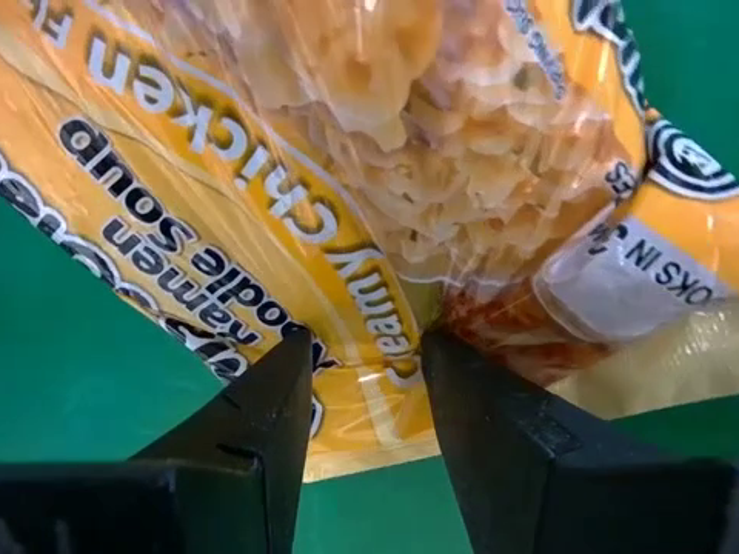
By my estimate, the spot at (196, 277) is 3.7 inches from the camera.
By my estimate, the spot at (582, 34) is 2.8 inches from the camera.
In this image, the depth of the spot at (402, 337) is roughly 3.9 inches.
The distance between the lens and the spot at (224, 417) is 2.7 inches.
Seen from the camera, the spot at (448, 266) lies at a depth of 3.5 inches.
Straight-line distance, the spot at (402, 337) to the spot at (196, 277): 1.6 inches.
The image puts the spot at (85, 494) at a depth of 1.3 inches.
